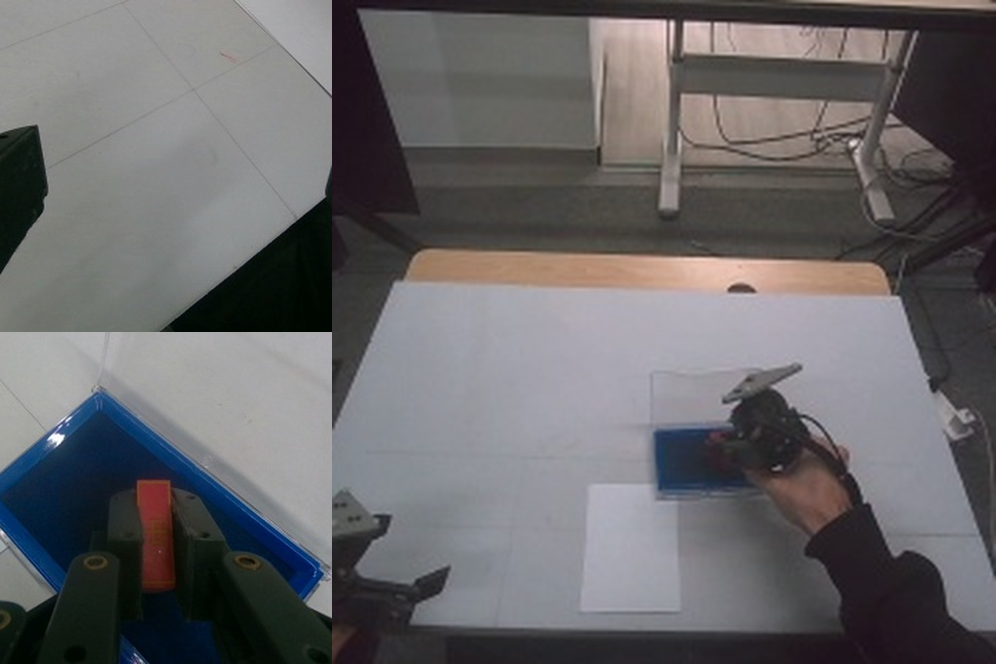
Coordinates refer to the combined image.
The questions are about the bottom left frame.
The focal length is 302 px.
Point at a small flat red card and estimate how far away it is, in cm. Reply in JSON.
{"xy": [155, 533], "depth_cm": 9.2}
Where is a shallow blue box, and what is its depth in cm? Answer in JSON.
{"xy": [61, 491], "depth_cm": 13.9}
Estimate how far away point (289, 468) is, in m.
0.152
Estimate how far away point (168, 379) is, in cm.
17.6
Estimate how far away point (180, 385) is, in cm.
17.4
